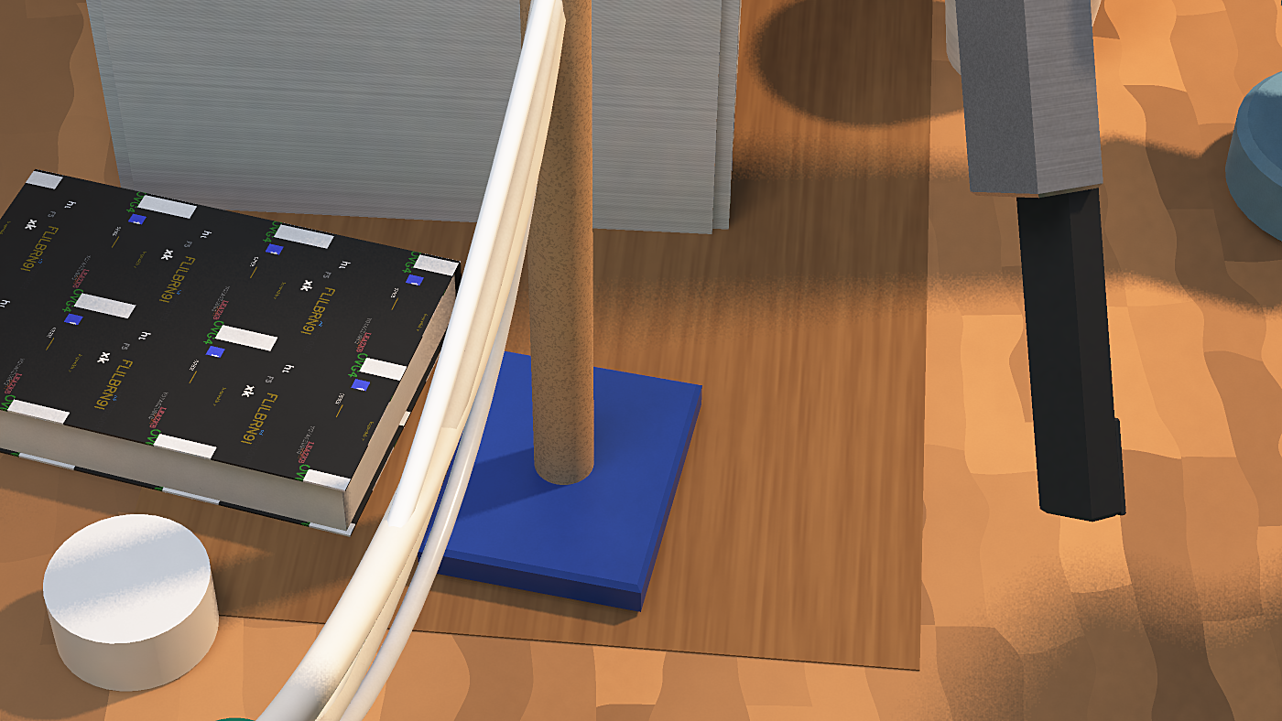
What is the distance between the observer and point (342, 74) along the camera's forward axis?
3.355 ft

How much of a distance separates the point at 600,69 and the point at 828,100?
157 mm

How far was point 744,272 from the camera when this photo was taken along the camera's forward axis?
3.471 feet

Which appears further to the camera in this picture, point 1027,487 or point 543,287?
point 1027,487

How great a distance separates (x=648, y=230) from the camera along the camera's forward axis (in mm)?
1074

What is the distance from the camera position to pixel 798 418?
100.1 cm

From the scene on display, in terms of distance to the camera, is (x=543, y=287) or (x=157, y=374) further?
(x=157, y=374)

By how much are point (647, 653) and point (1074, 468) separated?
368mm

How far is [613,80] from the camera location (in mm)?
1016

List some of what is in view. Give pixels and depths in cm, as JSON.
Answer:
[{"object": "cap", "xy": [131, 602], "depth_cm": 89.9}]

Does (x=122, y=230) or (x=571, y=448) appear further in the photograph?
(x=122, y=230)

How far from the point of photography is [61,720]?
2.950ft

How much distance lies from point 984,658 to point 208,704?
0.915 feet

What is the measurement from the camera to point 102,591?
902 mm

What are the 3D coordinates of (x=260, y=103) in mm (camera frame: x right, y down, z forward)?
(-155, -104, 1037)

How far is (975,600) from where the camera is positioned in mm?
940

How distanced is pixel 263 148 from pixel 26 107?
13.9cm

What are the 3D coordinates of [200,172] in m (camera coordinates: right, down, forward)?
(-0.184, -0.079, 1.066)
